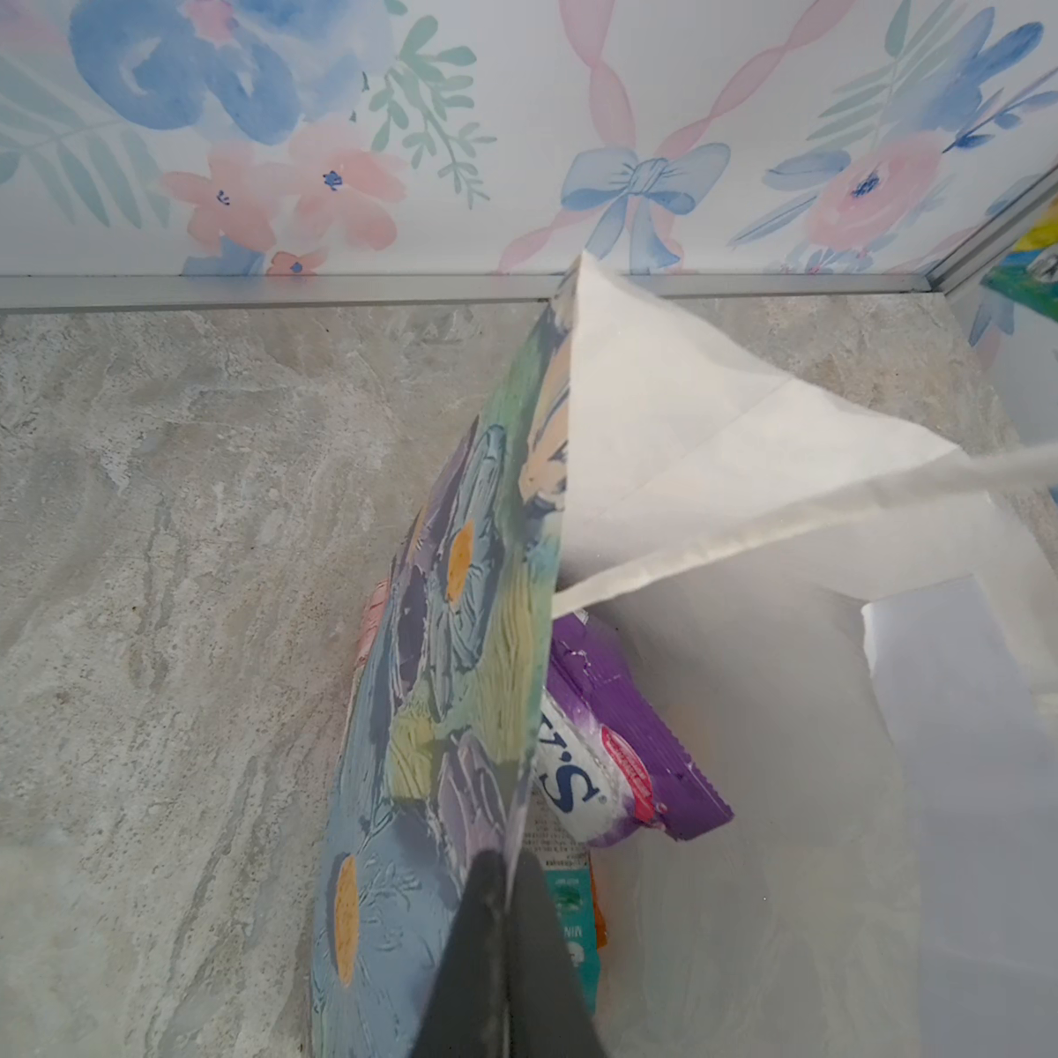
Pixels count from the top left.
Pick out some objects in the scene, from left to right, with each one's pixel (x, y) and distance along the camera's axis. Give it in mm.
1. green snack packet: [565, 862], 286 mm
2. purple snack packet: [608, 767], 194 mm

